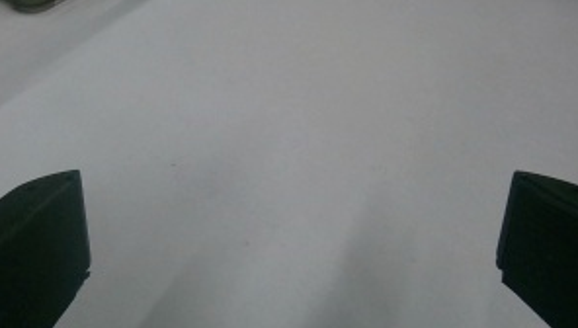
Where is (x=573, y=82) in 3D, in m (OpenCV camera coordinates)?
(0.151, -0.043, 0.237)

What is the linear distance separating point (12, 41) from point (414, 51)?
0.193 m

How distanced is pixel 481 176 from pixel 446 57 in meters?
0.078

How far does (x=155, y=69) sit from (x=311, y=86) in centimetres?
7.0

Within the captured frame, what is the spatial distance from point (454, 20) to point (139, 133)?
195 mm

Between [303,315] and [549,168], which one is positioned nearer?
[303,315]

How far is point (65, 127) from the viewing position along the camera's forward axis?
0.495 feet

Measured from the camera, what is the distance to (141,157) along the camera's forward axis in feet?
0.493

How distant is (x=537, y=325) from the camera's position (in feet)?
0.472

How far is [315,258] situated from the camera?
0.141m

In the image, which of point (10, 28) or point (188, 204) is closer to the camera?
point (188, 204)

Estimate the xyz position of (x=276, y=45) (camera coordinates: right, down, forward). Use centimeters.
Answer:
(-0.7, -5.8, 20.6)

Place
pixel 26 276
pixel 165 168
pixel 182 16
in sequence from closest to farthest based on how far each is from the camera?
1. pixel 26 276
2. pixel 165 168
3. pixel 182 16

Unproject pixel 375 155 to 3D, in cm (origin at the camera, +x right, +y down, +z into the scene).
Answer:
(3.5, -0.4, 17.5)

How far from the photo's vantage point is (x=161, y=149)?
15.4 cm

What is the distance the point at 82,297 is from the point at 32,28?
130 millimetres

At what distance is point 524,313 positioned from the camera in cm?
14.5

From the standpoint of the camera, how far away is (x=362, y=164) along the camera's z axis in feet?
0.559

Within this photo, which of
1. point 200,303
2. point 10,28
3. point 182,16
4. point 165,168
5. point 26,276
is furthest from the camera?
point 182,16

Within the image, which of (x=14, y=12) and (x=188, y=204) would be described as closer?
(x=188, y=204)

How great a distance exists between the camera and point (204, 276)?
129mm

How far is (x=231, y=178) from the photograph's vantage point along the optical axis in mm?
153

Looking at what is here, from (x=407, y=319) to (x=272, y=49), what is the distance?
13.2 centimetres
